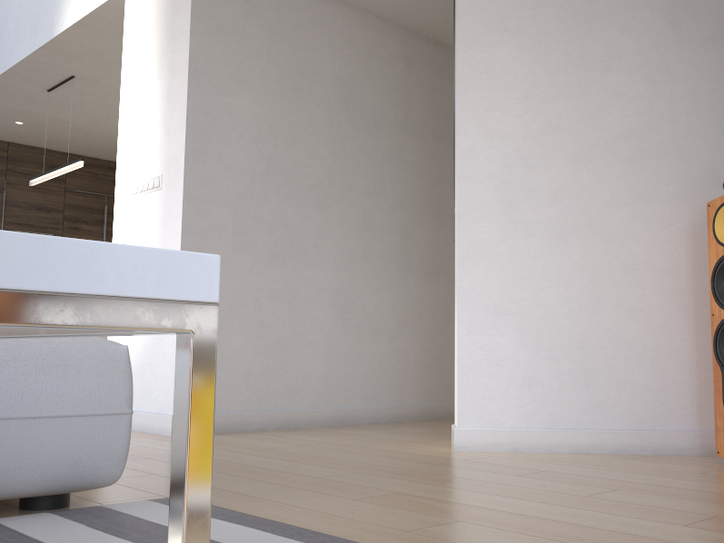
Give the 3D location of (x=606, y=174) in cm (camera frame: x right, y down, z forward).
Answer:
(105, -42, 344)

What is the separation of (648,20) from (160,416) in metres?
2.91

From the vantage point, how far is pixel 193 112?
4066 mm

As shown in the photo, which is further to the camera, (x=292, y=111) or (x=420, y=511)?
(x=292, y=111)

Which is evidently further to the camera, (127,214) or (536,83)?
(127,214)

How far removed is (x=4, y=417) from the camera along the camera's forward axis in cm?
184

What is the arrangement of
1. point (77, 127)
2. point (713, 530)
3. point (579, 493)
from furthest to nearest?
point (77, 127) > point (579, 493) > point (713, 530)

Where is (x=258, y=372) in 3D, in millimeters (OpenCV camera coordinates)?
(-539, 528, 4222)

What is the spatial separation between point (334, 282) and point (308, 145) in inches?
31.2

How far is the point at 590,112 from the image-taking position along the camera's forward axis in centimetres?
348

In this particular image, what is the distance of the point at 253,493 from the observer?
226 cm

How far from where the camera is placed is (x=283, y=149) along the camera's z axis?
4.44 metres

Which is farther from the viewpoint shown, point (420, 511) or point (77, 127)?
point (77, 127)

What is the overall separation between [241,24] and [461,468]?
8.83ft

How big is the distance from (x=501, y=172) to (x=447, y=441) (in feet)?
4.15

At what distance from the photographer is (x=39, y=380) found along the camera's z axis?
1.90 meters

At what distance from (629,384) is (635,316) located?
286 mm

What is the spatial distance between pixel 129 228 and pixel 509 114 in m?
2.15

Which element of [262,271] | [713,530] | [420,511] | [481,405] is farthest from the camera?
[262,271]

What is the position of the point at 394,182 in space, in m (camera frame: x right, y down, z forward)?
(0.20, -0.56, 5.01)

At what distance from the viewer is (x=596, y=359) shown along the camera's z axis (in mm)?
3361

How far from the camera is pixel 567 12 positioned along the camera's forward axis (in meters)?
3.53

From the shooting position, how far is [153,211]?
166 inches
